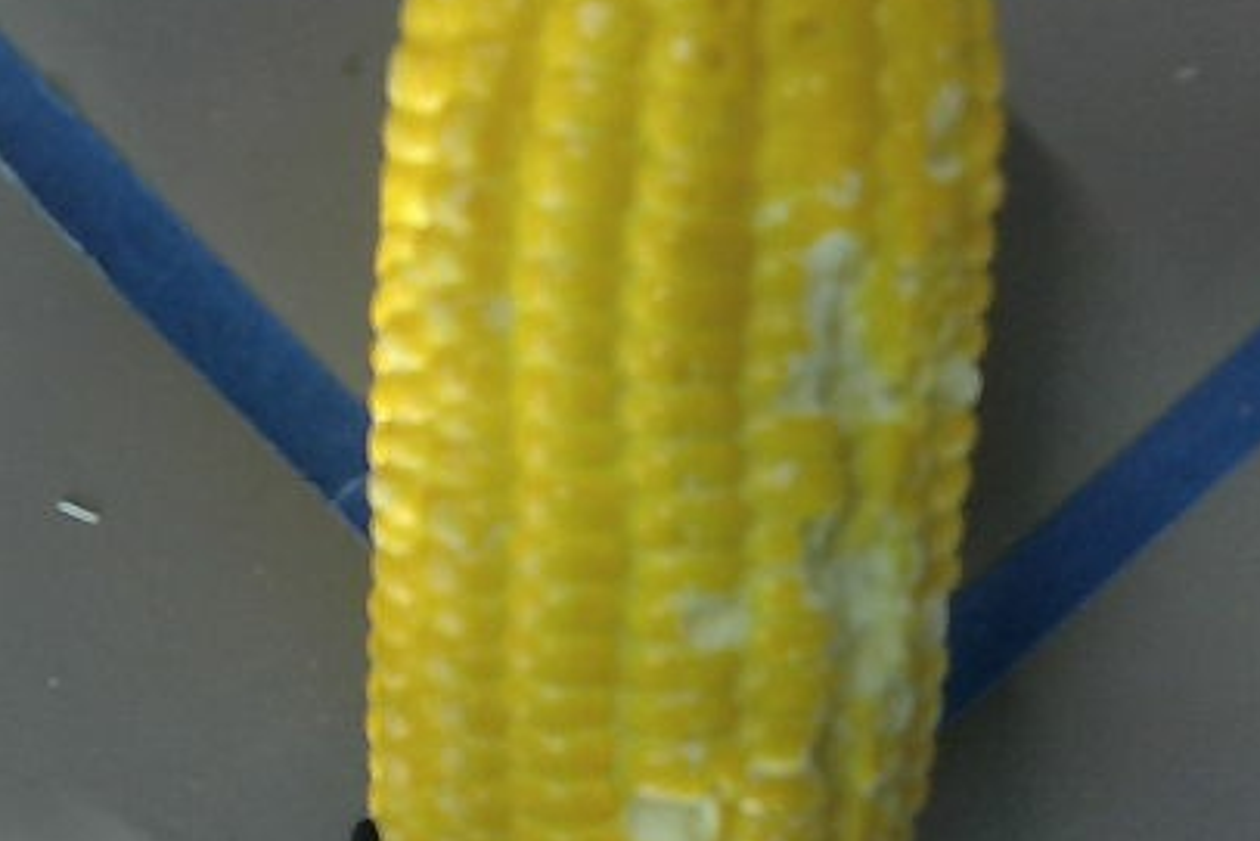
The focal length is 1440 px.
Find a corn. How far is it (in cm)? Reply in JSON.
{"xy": [693, 181], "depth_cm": 10.1}
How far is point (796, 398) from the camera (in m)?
0.10
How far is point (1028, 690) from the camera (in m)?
0.16
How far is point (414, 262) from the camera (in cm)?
10.8
